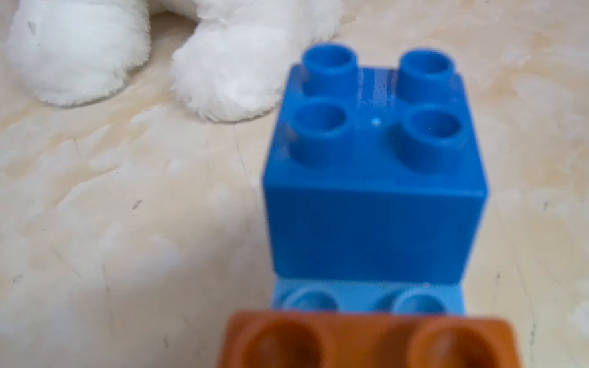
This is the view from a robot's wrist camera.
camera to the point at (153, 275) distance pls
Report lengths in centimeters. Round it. I'd estimate 15 centimeters.
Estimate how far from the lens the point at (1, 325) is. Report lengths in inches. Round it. It's 6 inches away.
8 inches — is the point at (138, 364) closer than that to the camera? Yes
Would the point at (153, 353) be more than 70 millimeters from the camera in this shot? Yes
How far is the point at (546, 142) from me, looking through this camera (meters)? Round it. That's 0.18 meters.
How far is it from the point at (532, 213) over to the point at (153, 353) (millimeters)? Approximately 132 millimeters.
